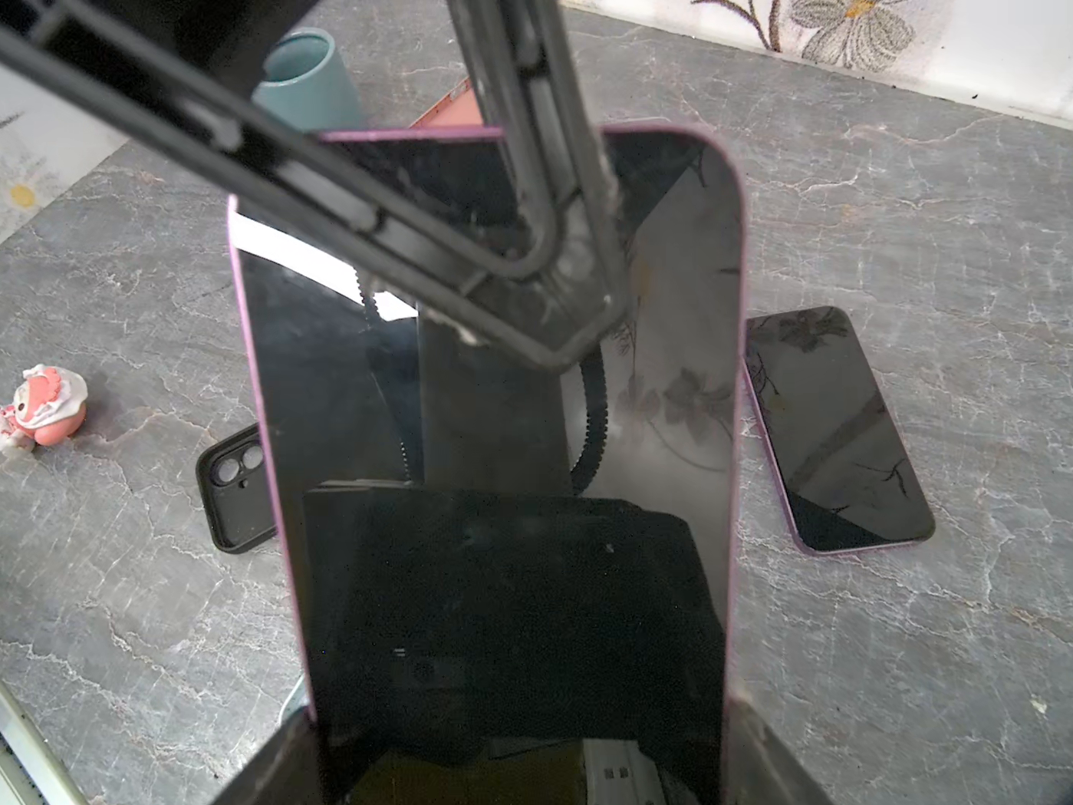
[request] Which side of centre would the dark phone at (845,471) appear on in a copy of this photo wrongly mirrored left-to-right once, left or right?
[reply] left
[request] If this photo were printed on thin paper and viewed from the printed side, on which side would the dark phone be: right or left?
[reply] right
